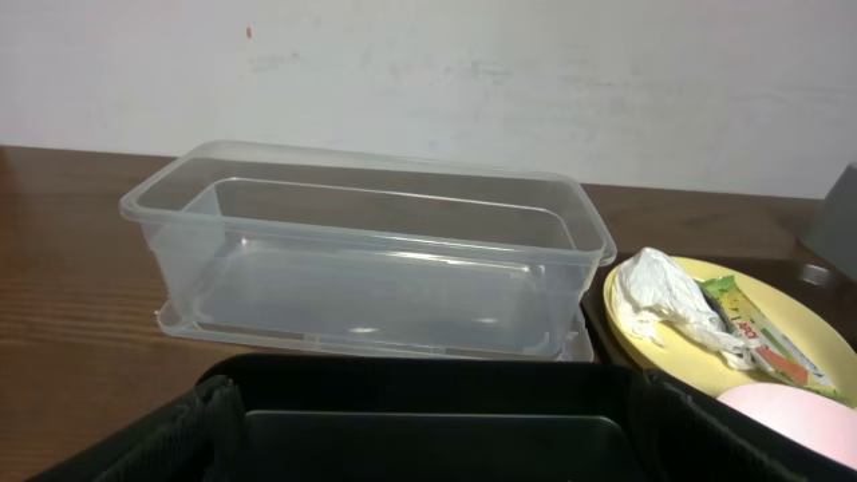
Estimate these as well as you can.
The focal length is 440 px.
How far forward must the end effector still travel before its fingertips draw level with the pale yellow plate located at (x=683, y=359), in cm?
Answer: About 18.9 cm.
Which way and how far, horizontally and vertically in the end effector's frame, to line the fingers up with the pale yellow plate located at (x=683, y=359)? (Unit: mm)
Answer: 195 mm right; 156 mm down.
